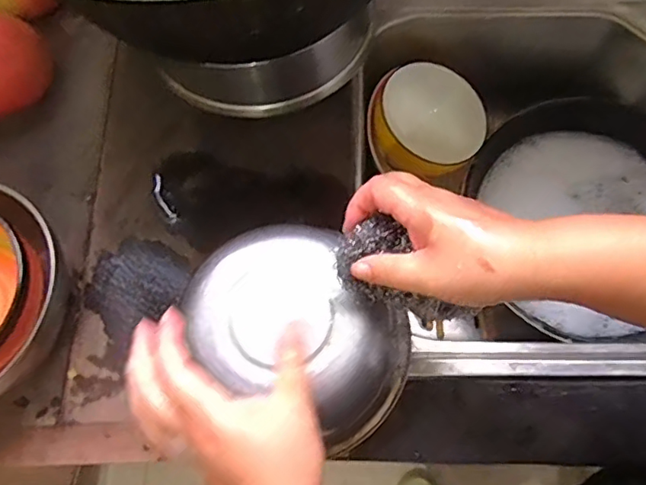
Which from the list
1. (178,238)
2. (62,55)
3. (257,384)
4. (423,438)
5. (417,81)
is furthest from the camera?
(417,81)

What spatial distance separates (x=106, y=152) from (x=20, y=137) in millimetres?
83

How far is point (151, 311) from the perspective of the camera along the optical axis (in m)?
0.466

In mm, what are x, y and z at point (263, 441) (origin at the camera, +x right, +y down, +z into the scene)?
(-33, 110, 309)

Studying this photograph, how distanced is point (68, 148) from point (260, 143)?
17.9cm

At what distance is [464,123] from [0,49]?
1.591ft

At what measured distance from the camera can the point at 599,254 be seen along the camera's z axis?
0.287m

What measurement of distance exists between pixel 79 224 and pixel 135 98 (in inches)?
5.14

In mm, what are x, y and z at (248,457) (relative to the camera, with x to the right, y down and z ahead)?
(-40, 117, 306)

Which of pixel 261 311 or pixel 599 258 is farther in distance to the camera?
pixel 261 311

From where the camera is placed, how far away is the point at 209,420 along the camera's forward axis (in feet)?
1.016

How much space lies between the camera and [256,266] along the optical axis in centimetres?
38.9

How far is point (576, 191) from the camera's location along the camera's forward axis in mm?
667

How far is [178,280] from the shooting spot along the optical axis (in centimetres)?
47.4

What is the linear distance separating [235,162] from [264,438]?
0.277m

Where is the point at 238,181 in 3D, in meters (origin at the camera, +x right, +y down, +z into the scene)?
(-0.076, -0.055, 0.508)

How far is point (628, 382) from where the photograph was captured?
445 millimetres

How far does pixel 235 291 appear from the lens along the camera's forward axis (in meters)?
0.383

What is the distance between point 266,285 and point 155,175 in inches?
7.69

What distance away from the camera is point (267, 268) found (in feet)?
1.272

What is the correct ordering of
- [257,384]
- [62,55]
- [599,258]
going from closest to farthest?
[599,258]
[257,384]
[62,55]

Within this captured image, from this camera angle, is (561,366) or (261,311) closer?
(261,311)
